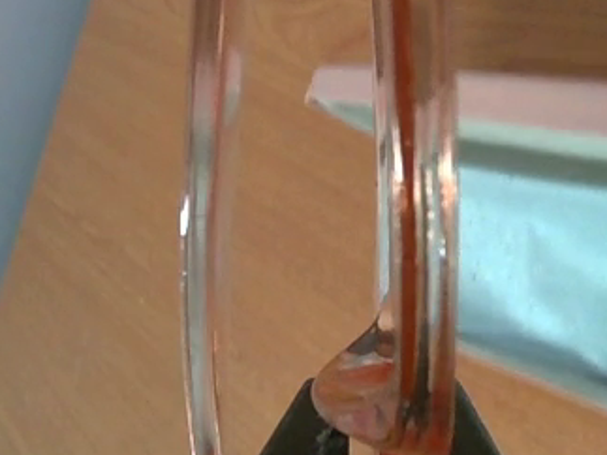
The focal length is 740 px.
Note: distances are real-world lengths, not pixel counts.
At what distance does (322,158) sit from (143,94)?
0.20m

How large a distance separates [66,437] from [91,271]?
11.3cm

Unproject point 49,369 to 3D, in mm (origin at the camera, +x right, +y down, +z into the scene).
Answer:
(-185, 103, 571)

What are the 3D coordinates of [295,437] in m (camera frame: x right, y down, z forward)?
(-0.001, 0.021, 0.079)

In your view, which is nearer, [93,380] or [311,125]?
[311,125]

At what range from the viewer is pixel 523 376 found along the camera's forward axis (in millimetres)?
266

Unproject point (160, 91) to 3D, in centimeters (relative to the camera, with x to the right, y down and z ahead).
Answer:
(-9.6, -9.3, 50.3)

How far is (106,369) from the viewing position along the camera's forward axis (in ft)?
1.66

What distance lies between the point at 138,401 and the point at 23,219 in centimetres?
24.5

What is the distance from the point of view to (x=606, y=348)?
0.813ft

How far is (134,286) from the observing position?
49.4 cm

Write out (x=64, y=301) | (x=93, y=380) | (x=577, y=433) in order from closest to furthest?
(x=577, y=433) < (x=93, y=380) < (x=64, y=301)

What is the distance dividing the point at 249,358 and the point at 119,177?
0.641ft

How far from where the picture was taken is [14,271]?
2.113ft

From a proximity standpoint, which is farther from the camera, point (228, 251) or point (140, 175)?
point (140, 175)

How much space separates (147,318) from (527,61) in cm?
29.4

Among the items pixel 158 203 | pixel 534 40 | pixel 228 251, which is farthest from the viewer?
pixel 158 203

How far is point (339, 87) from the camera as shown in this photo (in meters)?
0.25

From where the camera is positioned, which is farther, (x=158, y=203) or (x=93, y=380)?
(x=93, y=380)

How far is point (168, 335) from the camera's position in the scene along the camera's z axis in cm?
45.7

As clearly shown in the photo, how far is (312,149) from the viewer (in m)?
0.38

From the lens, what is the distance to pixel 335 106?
0.853 ft

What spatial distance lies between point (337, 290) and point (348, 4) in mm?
145
